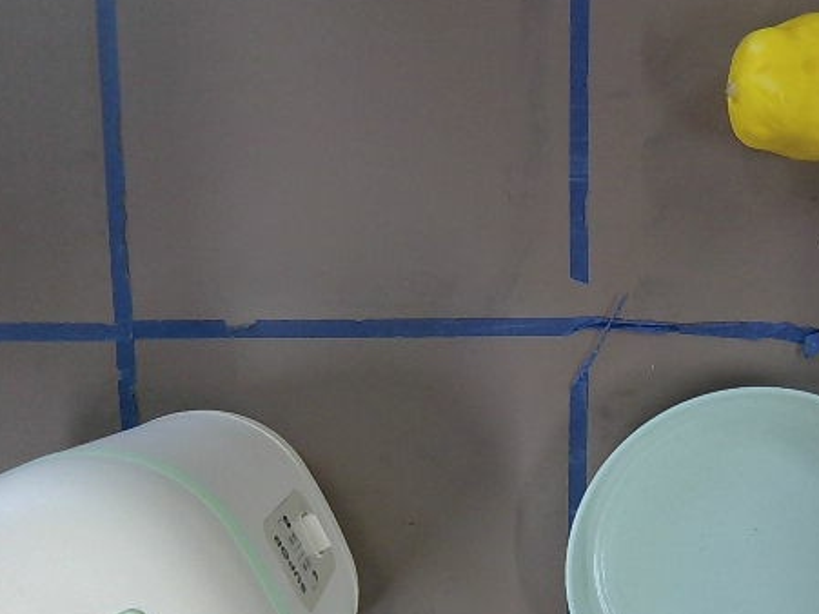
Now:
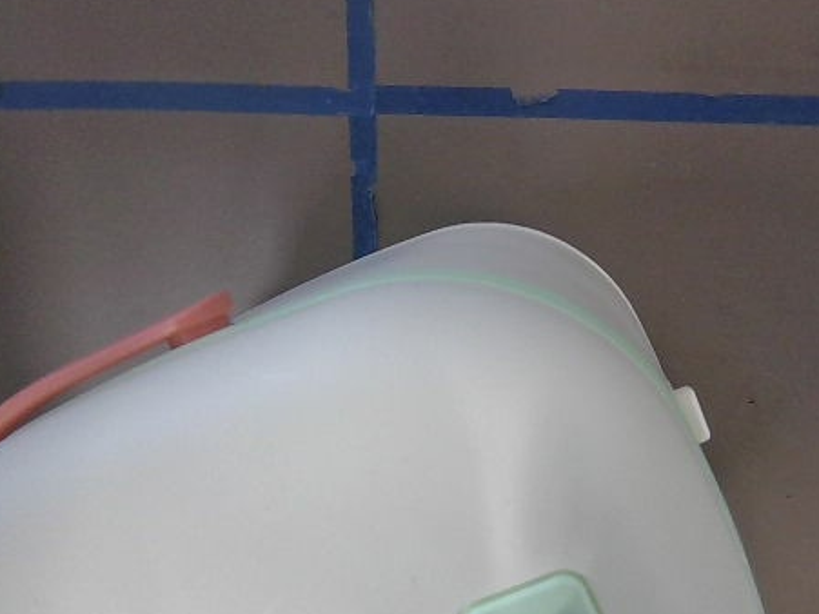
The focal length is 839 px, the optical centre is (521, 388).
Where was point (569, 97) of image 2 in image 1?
[263, 324]
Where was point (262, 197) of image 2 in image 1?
[55, 396]
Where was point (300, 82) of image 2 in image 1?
[80, 320]
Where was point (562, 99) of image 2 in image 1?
[259, 325]
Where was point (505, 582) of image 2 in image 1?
out of view
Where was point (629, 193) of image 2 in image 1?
[310, 384]
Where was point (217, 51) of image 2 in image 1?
[22, 301]
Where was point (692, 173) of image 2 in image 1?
[351, 370]
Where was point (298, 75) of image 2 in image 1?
[79, 315]
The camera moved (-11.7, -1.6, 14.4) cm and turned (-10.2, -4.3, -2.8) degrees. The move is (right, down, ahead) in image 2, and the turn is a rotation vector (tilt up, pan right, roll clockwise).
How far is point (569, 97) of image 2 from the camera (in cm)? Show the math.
In image 1: (263, 324)
Lens distortion: small
Without the rotation = (263, 324) rotated by (10.2, 4.3, 2.8) degrees = (331, 162)
Disparity in x = 331 - 569 = -238 px
Pixels from centre = 331 - 521 = -190 px
Depth = (focal length * move right - pixels from centre * move ahead) / disparity = (839 * (-11.7) - (-190) * 14.4) / (-238) = (-9816.3 - (-2736)) / (-238) = -7080.3 / (-238) = 29.7 cm
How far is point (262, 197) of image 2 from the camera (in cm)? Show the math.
In image 1: (55, 396)
Lens distortion: small
Without the rotation = (55, 396) rotated by (10.2, 4.3, 2.8) degrees = (131, 227)
Disparity in x = 131 - 262 = -131 px
Pixels from centre = 131 - 521 = -390 px
Depth = (focal length * move right - pixels from centre * move ahead) / disparity = (839 * (-11.7) - (-390) * 14.4) / (-131) = (-9816.3 - (-5616)) / (-131) = -4200.3 / (-131) = 32.1 cm
